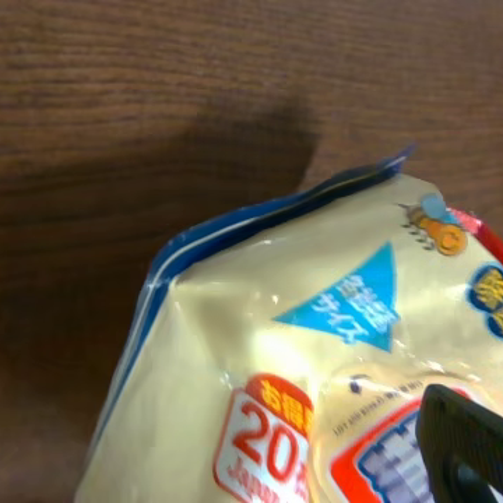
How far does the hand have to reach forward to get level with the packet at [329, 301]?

0.016 m.

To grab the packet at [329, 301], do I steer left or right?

Right.

